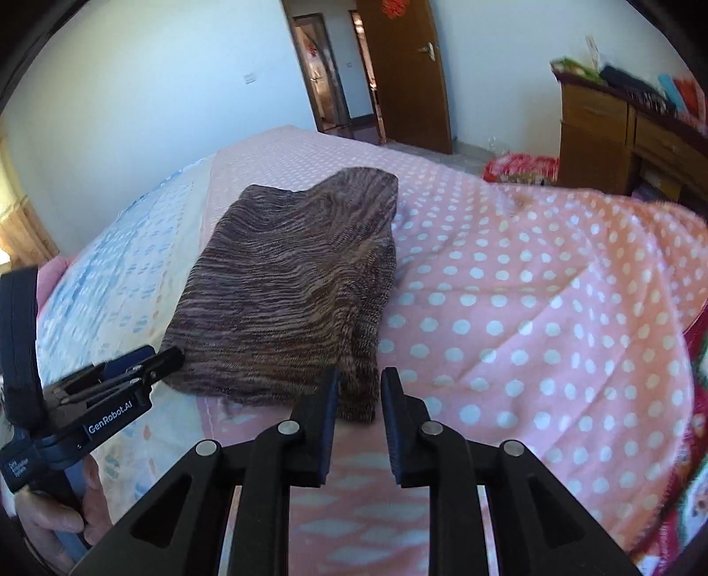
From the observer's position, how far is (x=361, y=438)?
0.125 metres

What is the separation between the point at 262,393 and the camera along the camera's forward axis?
158 millimetres

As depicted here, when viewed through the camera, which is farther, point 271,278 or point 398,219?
point 398,219

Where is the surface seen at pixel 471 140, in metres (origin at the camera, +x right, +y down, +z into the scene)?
(0.923, -1.326, 1.752)

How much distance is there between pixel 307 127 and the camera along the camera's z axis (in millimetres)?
2028

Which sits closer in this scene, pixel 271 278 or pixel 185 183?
pixel 271 278

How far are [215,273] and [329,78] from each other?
4254 millimetres

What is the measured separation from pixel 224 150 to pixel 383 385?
1.404 meters

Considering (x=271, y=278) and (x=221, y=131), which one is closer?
(x=271, y=278)

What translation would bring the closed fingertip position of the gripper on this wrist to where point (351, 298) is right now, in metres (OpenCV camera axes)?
(-0.004, -0.040, 0.016)

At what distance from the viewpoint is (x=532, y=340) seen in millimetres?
134

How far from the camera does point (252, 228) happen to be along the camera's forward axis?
10.03 inches

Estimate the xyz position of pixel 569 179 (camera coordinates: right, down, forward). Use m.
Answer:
(0.874, -0.517, 0.773)

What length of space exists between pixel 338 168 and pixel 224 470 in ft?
1.580

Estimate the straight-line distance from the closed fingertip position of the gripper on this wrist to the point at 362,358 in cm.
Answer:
1.1

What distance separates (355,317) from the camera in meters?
0.139

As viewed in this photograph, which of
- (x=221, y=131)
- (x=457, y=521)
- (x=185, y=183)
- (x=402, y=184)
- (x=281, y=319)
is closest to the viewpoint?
(x=457, y=521)

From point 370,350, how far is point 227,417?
12.3cm

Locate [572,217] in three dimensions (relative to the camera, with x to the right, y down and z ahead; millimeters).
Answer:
(214, -87, 196)

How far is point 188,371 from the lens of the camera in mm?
179

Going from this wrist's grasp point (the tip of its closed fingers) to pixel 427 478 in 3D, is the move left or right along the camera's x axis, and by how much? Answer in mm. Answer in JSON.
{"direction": "right", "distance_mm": 18}

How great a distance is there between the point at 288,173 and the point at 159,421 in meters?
0.489

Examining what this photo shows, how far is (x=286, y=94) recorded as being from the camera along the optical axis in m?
1.753

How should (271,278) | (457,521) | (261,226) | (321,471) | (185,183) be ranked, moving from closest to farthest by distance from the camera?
(457,521) → (321,471) → (271,278) → (261,226) → (185,183)

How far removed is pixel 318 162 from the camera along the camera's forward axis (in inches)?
19.67

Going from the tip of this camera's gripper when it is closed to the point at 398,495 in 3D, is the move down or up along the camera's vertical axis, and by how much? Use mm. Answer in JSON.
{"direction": "down", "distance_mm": 49}

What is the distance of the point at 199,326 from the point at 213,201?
0.440 metres
